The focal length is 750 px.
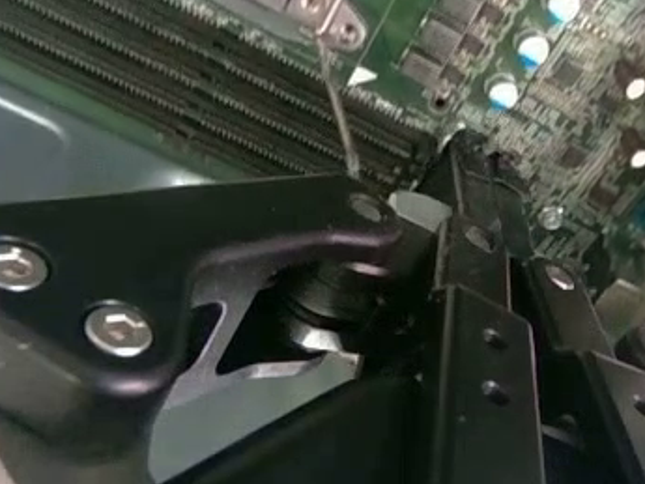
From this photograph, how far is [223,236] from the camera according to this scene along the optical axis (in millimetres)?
91

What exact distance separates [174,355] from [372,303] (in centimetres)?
4.4

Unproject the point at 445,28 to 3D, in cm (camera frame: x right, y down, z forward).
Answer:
(3.2, -5.6, 19.1)

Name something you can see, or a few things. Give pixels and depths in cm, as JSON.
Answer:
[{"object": "thin lever", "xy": [333, 90], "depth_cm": 21.0}]

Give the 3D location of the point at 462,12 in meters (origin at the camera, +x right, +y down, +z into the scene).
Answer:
(0.036, -0.059, 0.188)

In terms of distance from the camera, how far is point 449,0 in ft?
0.61

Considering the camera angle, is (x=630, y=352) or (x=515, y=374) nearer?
(x=515, y=374)

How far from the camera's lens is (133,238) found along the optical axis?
8.5 centimetres

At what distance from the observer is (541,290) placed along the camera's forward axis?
11.5 cm

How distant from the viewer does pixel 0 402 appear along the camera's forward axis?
7.2 cm

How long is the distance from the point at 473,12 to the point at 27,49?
12.5 cm

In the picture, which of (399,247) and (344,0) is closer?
(399,247)

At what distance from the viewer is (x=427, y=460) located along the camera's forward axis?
70 millimetres

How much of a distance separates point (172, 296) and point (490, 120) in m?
0.15

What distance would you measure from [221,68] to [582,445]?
0.517ft

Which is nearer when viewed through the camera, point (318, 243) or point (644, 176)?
point (318, 243)

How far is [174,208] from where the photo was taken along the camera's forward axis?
0.09 metres

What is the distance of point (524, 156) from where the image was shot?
21.6 cm
